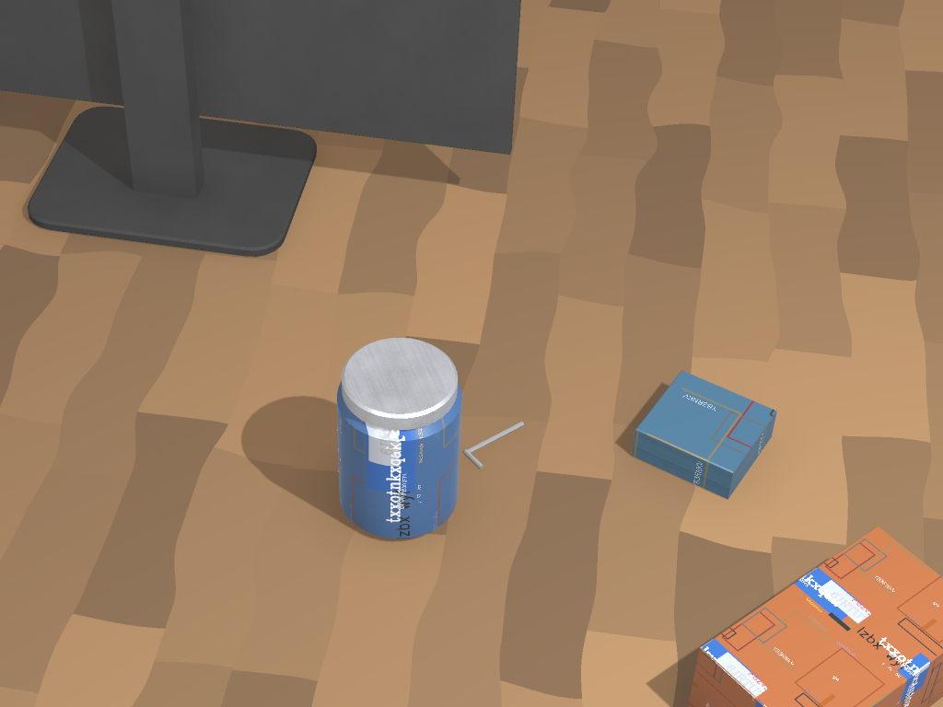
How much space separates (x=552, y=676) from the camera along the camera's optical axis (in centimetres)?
118.4

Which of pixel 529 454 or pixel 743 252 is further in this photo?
pixel 743 252

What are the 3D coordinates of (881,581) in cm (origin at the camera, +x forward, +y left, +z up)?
(116.9, -26.7, -14.8)

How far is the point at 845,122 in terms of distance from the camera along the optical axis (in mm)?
1651

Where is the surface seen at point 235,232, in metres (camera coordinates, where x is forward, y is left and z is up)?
(1.490, 0.196, 0.100)

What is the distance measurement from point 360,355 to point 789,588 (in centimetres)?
32.4

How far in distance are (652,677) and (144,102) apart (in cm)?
63.0

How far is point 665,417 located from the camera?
1322mm

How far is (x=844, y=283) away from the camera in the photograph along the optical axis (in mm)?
1485

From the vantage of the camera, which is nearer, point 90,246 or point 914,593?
point 914,593

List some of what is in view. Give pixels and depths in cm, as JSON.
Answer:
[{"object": "monitor", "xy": [245, 76], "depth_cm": 145.8}, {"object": "jar", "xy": [399, 437], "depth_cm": 119.1}]

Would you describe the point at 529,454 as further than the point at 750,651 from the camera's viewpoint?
Yes

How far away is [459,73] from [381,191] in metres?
0.168

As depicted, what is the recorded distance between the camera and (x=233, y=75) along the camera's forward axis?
1.459m

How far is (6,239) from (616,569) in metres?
0.593

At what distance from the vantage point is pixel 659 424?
1.316m

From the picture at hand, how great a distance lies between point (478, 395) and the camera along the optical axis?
1374mm

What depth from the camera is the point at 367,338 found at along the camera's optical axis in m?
1.416
